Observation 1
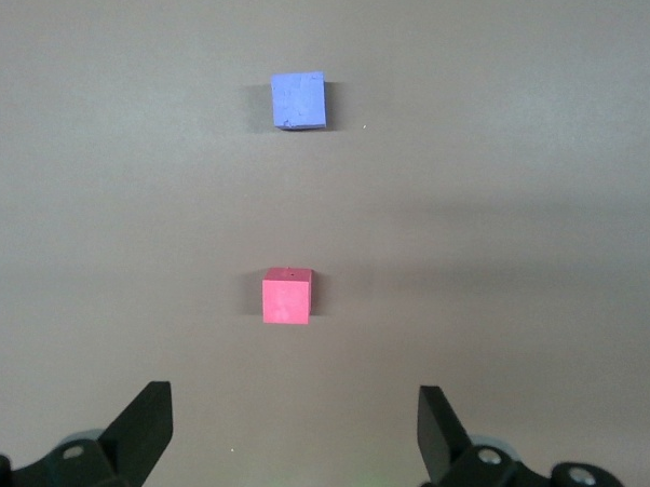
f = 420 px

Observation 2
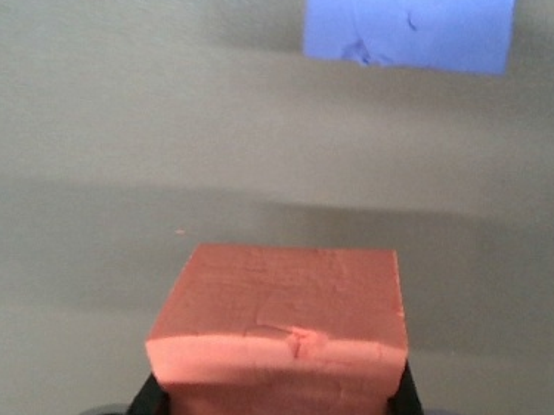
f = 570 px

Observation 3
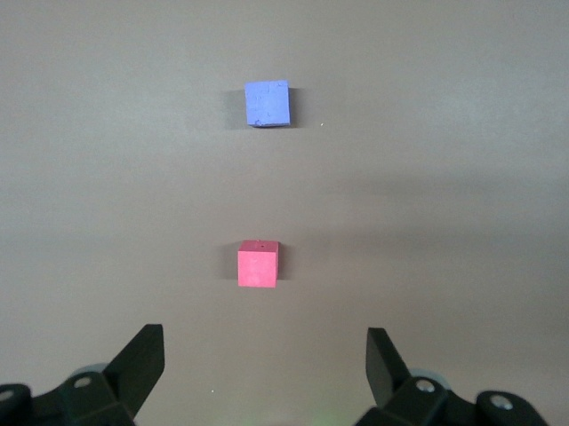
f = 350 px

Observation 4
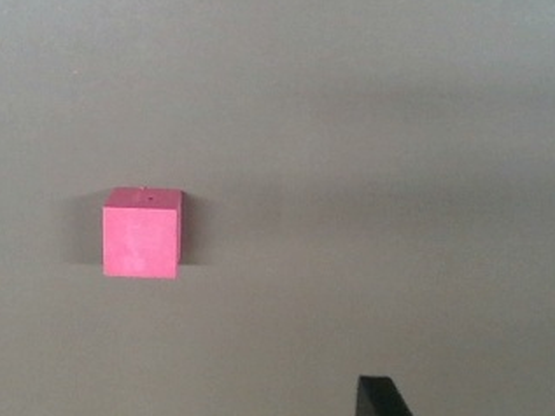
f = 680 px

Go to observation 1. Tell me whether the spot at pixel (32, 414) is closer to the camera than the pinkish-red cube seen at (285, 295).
no
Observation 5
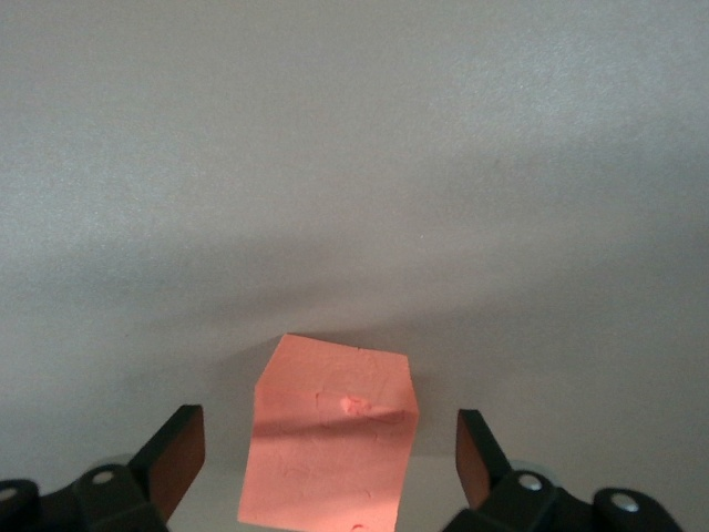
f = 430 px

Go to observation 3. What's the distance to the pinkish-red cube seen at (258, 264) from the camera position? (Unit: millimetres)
around 541 millimetres
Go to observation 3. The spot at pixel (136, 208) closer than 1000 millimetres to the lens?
yes
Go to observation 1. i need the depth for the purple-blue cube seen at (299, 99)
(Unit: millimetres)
around 492 millimetres
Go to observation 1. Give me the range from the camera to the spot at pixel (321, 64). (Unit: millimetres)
around 539 millimetres
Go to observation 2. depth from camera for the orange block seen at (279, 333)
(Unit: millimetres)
around 138 millimetres
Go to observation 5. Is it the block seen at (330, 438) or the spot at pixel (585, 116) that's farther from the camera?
the spot at pixel (585, 116)
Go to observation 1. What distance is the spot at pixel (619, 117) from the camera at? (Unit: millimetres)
around 545 millimetres
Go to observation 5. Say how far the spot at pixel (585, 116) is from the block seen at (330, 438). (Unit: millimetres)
around 173 millimetres
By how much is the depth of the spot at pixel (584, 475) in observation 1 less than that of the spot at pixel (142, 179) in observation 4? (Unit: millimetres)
494 millimetres
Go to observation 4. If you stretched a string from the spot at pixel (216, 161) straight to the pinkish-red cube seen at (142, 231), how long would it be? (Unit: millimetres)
around 94 millimetres
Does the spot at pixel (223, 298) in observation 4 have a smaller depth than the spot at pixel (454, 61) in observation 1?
no
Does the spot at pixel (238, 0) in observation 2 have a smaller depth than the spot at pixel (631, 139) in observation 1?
yes
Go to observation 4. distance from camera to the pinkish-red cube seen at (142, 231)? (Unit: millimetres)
around 542 millimetres
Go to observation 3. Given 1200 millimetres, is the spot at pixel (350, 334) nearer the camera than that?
yes
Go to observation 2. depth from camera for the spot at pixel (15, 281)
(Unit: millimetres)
around 275 millimetres
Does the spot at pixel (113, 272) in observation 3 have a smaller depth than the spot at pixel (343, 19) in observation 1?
no
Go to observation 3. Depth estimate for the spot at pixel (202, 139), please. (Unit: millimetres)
around 560 millimetres
